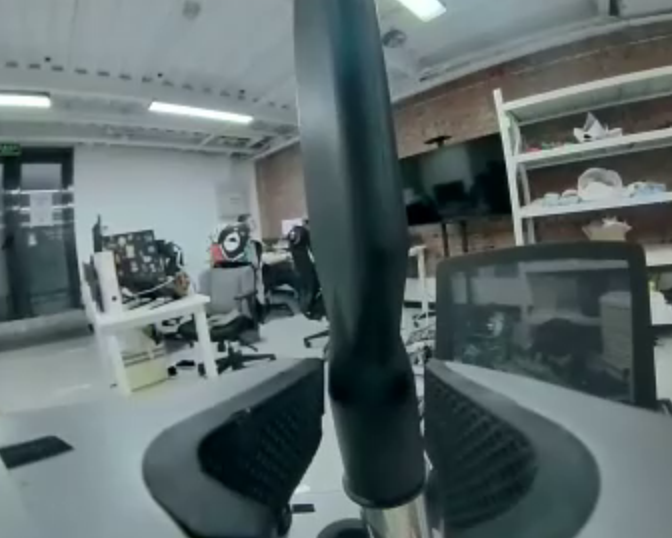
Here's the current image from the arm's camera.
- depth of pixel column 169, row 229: 495.5 centimetres
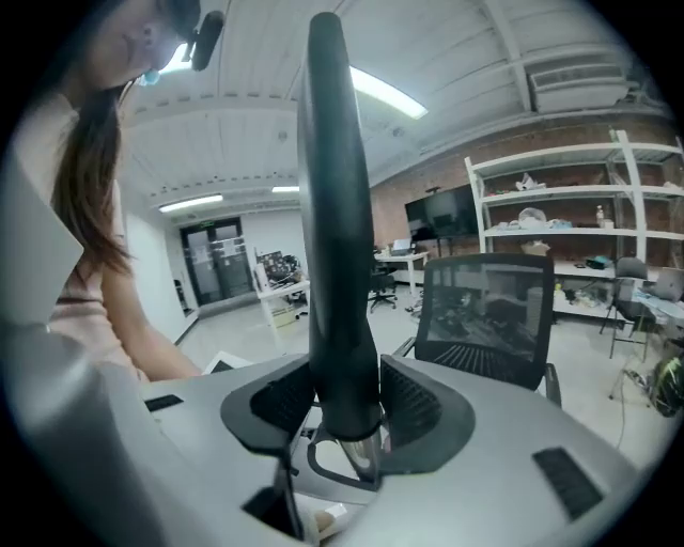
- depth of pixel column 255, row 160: 241.3 centimetres
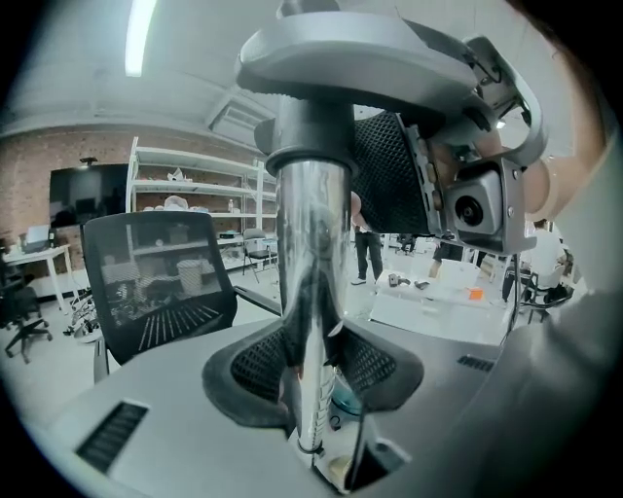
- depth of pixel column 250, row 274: 253.5 centimetres
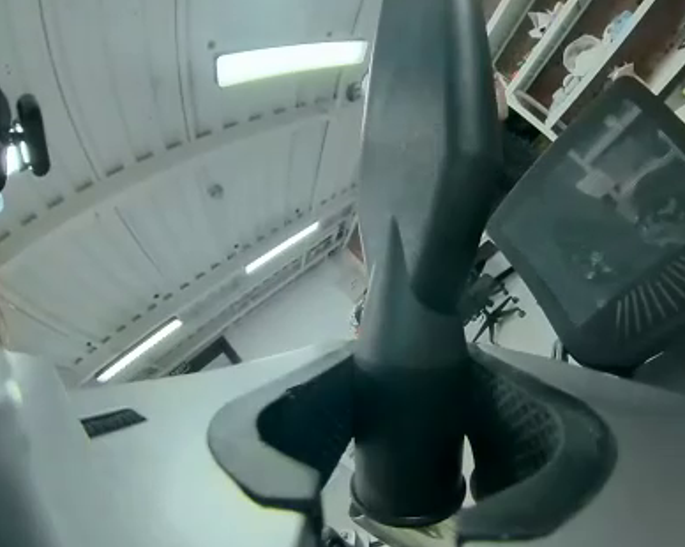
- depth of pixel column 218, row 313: 470.4 centimetres
